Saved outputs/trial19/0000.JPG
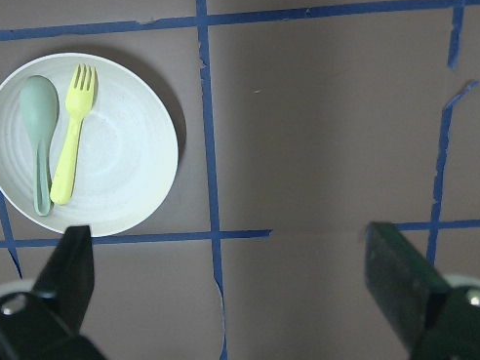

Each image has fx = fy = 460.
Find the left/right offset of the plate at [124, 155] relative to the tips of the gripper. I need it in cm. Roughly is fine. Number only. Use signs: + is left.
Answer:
9
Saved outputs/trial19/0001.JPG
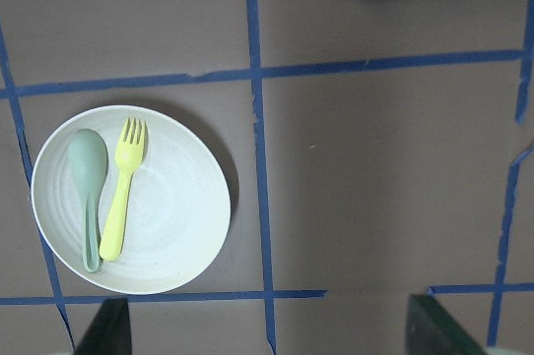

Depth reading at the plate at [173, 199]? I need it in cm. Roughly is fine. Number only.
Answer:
47
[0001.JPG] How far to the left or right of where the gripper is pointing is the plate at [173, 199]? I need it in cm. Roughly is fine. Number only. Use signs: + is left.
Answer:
8
